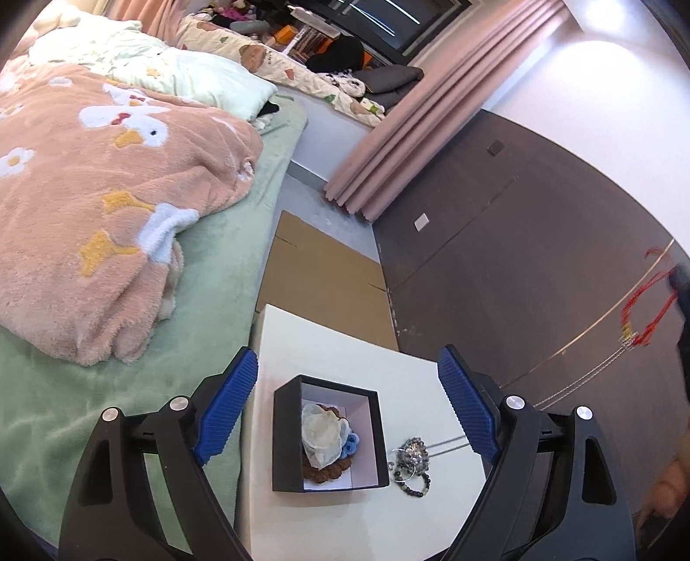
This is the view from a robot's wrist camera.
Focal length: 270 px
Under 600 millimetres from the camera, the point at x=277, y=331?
yes

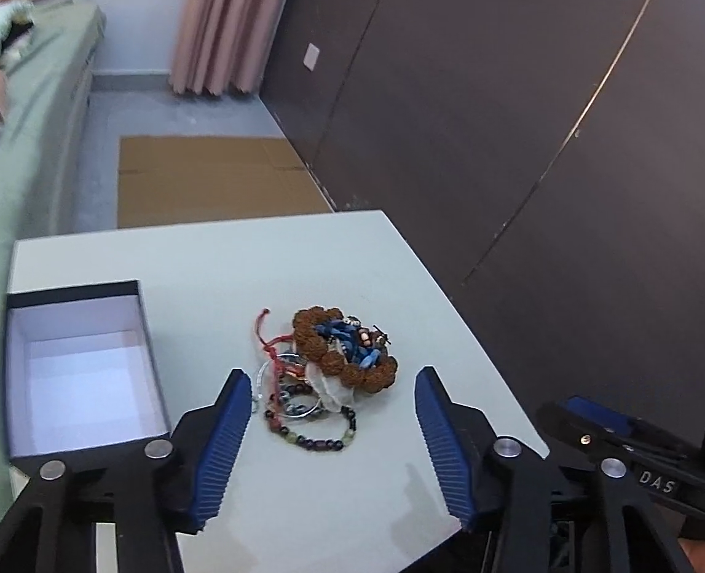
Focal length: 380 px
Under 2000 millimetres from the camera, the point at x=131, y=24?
yes

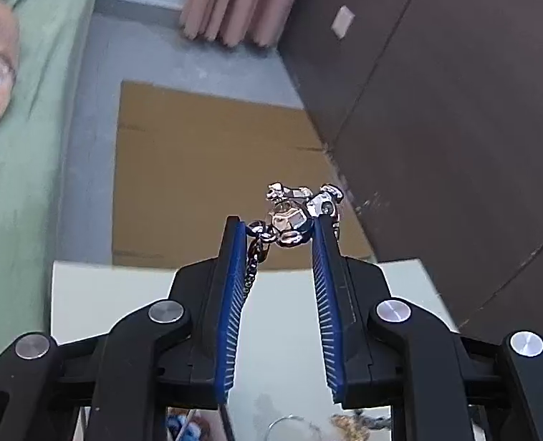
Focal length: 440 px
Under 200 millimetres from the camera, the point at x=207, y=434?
no

